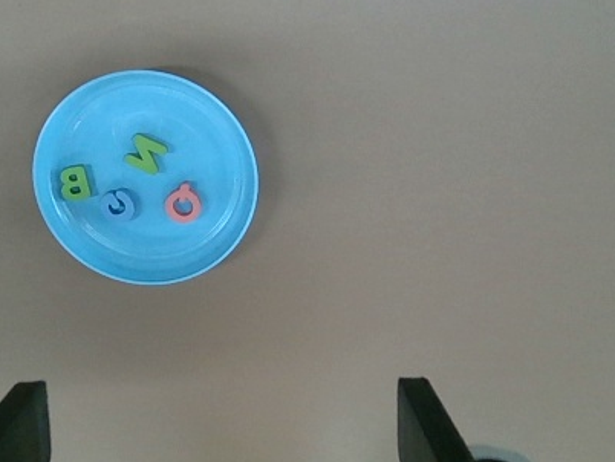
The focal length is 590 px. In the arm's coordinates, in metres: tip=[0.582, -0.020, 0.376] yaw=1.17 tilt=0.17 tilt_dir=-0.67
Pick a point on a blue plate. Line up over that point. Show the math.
Blue plate: at (144, 162)
Spot straight below the gripper: (264, 122)
Gap right in the picture: about -0.108 m
Gap up in the picture: about -0.035 m
Picture right, in the arm's axes = (cos(yaw), sin(yaw)) = (cos(1.17), sin(1.17)) = (0.390, 0.921)
Picture up, in the arm's axes = (-sin(yaw), cos(yaw)) = (-0.921, 0.390)
Move = gap right * picture right + gap up * picture up = -0.108 * (0.390, 0.921) + (-0.035) * (-0.921, 0.390) = (-0.010, -0.113) m
Goal = tip + move = (0.582, -0.020) + (-0.010, -0.113) = (0.572, -0.133) m
Distance to move = sqrt((-0.010)^2 + (-0.113)^2) = 0.113 m
Lined up before moving (within 0.02 m)? 0.113 >= 0.02, so no
